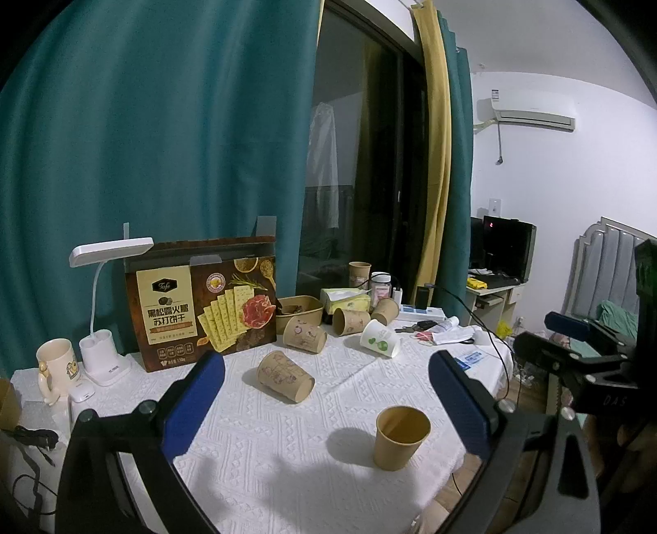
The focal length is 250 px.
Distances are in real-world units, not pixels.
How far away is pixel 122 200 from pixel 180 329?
1.004 feet

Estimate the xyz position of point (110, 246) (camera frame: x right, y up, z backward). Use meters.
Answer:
(-0.303, 0.048, -0.257)

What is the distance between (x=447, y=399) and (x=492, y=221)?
207.9cm

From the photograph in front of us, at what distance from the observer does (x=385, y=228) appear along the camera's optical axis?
1331 millimetres

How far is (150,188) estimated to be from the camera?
0.42 meters

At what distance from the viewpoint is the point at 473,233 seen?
155.9cm

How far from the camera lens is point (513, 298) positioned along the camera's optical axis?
1.46 meters

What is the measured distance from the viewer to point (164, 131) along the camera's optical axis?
15.51 inches

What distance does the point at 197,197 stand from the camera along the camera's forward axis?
517 mm

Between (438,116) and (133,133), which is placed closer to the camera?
(133,133)

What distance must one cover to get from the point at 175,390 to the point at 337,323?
0.61m

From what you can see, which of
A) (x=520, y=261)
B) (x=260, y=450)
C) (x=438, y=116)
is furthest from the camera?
(x=520, y=261)

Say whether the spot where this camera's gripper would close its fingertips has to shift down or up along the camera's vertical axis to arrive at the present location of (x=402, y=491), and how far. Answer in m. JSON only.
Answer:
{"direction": "down", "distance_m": 0.238}

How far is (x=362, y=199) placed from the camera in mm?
1403

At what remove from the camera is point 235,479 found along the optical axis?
9.25 inches

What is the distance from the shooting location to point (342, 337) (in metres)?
0.65

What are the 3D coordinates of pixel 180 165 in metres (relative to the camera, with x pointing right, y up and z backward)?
(-0.323, 0.258, -0.456)

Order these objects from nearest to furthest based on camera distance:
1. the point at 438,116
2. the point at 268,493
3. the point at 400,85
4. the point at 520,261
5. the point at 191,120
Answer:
1. the point at 268,493
2. the point at 191,120
3. the point at 438,116
4. the point at 400,85
5. the point at 520,261

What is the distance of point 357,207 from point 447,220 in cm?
53.1

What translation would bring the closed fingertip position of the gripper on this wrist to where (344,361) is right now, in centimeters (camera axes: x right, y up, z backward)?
(4.2, -14.6, -41.2)

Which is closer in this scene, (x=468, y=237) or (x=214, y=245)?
(x=214, y=245)

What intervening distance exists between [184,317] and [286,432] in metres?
0.30

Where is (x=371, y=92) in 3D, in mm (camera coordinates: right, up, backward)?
(284, 1150, -1216)

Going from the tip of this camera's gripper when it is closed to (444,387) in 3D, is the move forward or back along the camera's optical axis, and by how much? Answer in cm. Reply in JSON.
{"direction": "back", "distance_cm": 4.2}

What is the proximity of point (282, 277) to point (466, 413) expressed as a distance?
2.183 feet

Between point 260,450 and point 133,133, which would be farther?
point 133,133

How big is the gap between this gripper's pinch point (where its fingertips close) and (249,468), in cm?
27.3
